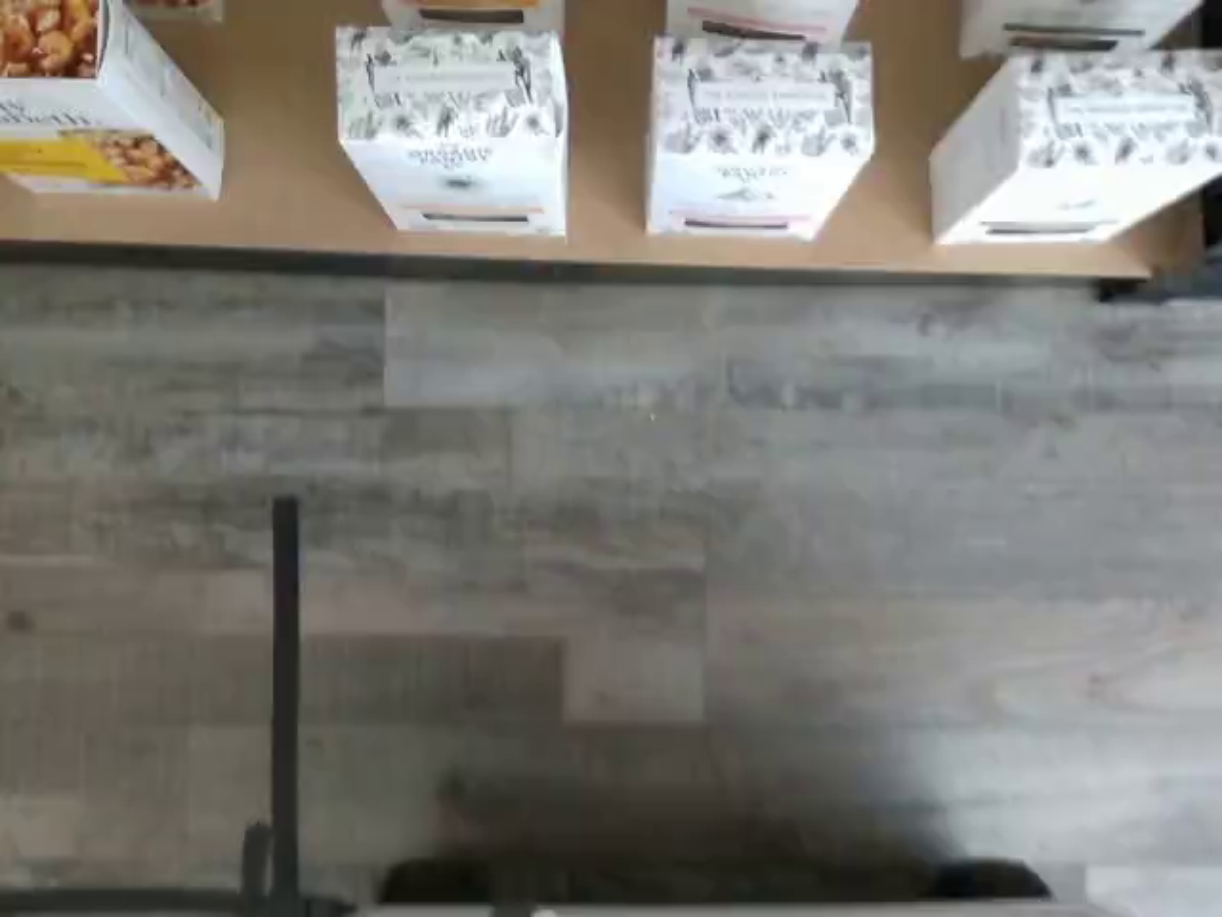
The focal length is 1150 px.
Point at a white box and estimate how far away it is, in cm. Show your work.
Location: (760, 138)
Edge pixels: (652, 133), (873, 144)
Apparent size = √((873 − 652)² + (144 − 133)²) = 221 px
Actual size ≈ 12.2 cm
Distance from the camera = focal length × actual size / apparent size = 1150 × 12.2 / 221 = 63.5 cm
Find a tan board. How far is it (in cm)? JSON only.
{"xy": [264, 67], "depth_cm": 81.7}
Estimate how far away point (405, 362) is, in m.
0.88
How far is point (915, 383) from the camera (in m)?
0.88
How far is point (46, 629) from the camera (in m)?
0.86
